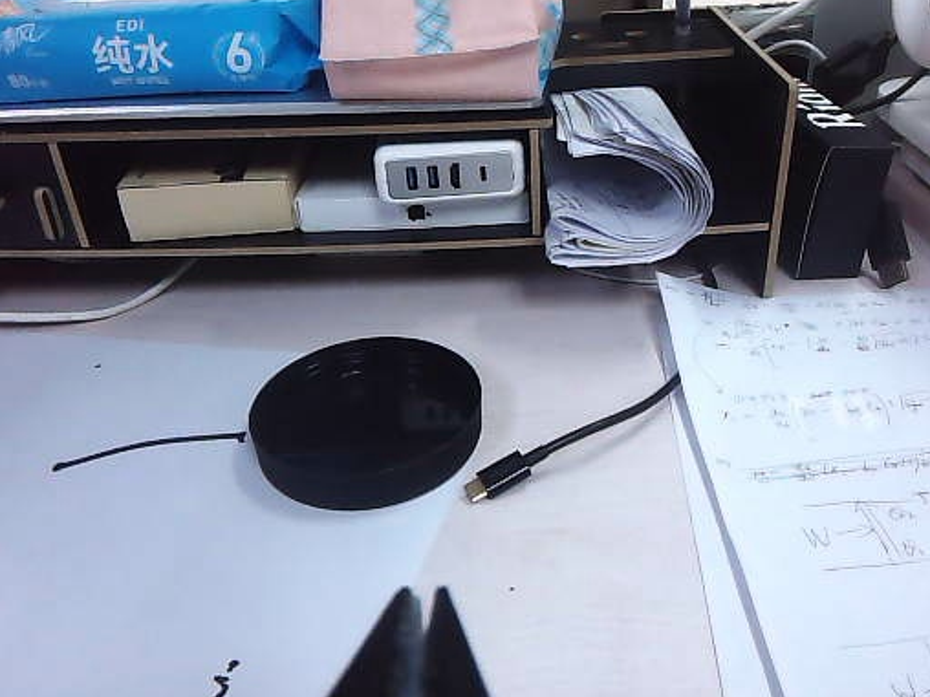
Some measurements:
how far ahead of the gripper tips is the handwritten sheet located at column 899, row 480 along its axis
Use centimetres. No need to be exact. 18 centimetres
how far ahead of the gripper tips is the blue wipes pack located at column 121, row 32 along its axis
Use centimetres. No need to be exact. 34 centimetres
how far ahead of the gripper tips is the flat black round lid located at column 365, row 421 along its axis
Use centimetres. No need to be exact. 22 centimetres
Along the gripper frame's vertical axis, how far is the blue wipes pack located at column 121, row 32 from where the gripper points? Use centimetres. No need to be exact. down 3 centimetres
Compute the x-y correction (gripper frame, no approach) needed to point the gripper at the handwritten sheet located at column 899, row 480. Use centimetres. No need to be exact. right 16 centimetres, then down 16 centimetres
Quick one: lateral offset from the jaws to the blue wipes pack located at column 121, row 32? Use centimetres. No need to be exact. left 19 centimetres
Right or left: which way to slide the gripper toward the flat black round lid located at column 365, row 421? left
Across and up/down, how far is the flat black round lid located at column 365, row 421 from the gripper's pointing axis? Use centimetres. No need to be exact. left 6 centimetres, then down 16 centimetres
